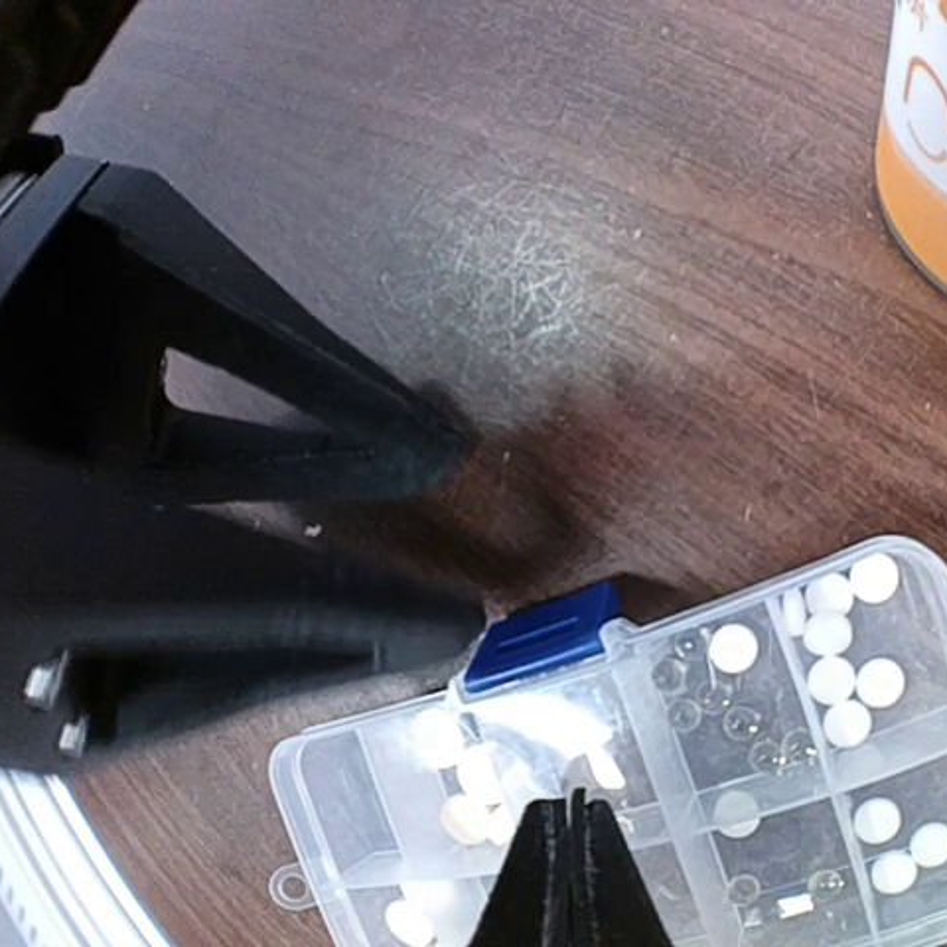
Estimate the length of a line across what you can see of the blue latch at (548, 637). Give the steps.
True size: about 2.7 cm
Edge pixels: (468, 667), (619, 612)
Size in the image = sqrt((619 - 468)^2 + (667 - 612)^2) = 161 px
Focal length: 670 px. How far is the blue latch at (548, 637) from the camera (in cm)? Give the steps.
Depth = focal length * true size / size in the image = 670 * 2.7 / 161 = 11.2 cm
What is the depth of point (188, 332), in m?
0.090
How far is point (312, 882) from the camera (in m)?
0.129
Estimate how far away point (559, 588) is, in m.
0.122
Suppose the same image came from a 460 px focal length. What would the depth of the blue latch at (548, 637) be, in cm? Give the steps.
Depth = focal length * true size / size in the image = 460 * 2.7 / 161 = 7.7 cm
